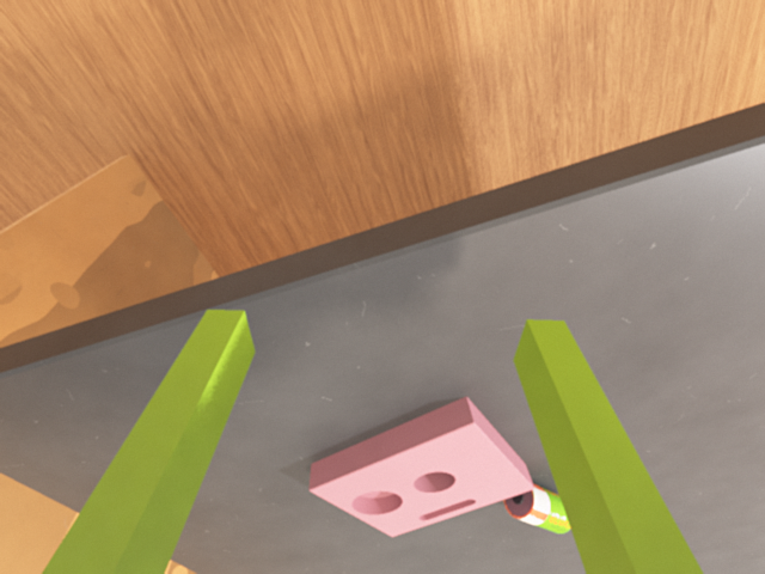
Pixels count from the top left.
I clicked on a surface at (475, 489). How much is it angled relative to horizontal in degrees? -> 0 degrees
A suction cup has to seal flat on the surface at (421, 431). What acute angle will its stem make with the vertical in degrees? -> 90 degrees
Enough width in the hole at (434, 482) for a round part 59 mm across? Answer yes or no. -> no
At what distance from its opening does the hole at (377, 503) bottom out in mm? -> 11 mm
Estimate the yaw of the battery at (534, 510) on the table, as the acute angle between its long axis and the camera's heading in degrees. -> 45 degrees
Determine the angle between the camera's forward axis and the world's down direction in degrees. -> 37 degrees
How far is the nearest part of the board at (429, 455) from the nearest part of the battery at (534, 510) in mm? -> 12 mm
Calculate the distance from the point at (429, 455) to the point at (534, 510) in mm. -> 104 mm
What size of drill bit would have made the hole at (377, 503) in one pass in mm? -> 34 mm
